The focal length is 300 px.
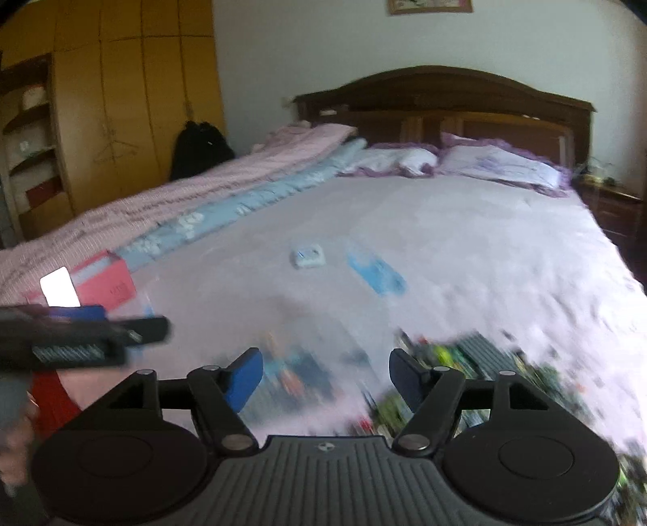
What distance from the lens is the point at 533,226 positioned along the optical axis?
744mm

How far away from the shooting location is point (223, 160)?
248.1 cm

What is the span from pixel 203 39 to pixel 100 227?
2.611 meters

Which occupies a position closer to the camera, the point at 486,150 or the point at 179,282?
the point at 179,282

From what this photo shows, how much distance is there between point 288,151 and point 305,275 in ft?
3.471

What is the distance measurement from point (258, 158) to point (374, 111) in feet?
2.980

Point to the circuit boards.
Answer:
[473,360]

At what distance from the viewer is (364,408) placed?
319mm

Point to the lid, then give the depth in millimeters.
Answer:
(376, 273), 367 millimeters

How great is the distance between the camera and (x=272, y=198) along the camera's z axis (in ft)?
3.973

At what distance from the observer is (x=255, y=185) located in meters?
1.177

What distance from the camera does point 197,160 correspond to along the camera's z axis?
89.85 inches

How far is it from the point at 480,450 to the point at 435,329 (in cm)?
40.3

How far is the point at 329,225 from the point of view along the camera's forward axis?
868mm

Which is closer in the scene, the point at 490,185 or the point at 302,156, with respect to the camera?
the point at 490,185

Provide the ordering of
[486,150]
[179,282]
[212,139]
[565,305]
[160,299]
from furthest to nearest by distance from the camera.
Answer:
1. [212,139]
2. [486,150]
3. [179,282]
4. [160,299]
5. [565,305]

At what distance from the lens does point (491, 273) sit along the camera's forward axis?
21.60 inches

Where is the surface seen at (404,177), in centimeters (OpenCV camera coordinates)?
(38.6, -52.5, 140.0)

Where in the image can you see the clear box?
[294,376]

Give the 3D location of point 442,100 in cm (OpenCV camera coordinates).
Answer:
(71.3, -111.7, 150.9)
